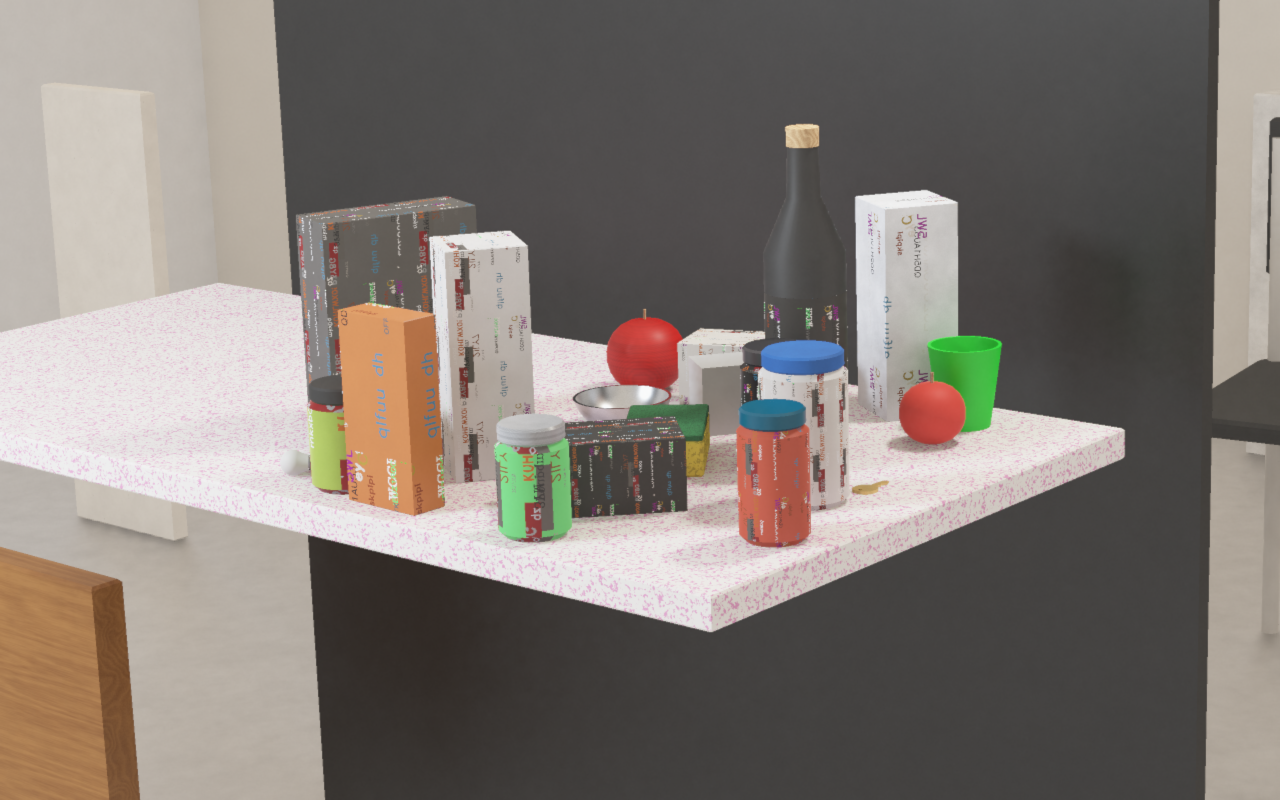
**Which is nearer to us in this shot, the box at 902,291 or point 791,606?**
The box at 902,291.

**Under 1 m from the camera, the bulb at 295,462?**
No.

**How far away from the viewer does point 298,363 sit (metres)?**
About 2.97 m.

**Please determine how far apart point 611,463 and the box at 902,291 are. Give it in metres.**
About 0.41 m.

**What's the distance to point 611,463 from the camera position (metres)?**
About 2.36 m.

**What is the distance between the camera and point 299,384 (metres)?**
About 2.88 m.

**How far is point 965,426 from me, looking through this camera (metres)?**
About 2.60 m.

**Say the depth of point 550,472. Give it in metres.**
About 2.28 m.

